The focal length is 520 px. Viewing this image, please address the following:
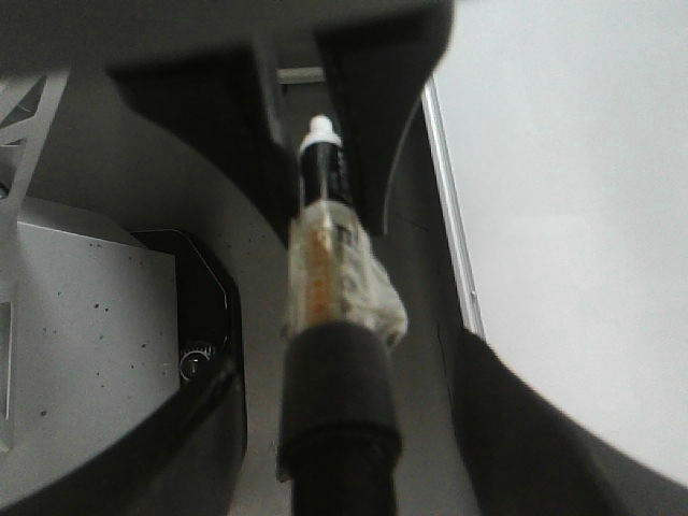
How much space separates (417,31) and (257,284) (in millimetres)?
914

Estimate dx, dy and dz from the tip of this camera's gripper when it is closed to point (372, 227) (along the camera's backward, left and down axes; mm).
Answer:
(-29, -6, -37)

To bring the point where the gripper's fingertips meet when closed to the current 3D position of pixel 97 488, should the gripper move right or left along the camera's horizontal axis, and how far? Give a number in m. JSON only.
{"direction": "left", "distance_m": 0.032}

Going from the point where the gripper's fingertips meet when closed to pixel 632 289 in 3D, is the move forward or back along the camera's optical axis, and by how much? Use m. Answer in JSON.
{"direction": "forward", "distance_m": 0.208}

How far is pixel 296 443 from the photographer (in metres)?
0.079

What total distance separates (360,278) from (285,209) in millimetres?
36

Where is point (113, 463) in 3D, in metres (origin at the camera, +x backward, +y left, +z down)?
(-0.073, 0.032, 0.030)

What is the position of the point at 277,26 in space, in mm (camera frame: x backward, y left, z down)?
(-77, 10, -32)

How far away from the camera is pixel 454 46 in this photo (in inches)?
18.25

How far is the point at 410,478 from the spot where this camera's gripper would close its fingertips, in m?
0.913

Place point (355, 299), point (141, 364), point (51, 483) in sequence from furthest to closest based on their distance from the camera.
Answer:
point (141, 364) > point (51, 483) > point (355, 299)

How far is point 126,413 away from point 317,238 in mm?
614

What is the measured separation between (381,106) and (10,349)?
49.1 cm

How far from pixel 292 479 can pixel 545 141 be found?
359 millimetres

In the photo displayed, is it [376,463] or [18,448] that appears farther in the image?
[18,448]

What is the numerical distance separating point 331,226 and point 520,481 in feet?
0.212

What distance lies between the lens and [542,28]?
0.392 meters

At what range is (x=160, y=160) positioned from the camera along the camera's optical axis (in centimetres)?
102.0

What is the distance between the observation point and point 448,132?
460 millimetres

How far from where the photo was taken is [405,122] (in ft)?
0.388

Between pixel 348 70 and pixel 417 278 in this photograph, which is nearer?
pixel 348 70

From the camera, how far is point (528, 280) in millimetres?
382

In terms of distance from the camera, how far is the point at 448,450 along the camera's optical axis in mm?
955

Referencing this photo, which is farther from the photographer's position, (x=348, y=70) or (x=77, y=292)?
(x=77, y=292)

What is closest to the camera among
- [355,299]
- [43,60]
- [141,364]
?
[43,60]

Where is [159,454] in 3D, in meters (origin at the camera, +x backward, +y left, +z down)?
(-0.075, 0.027, 0.029)

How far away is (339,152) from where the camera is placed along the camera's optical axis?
147 mm
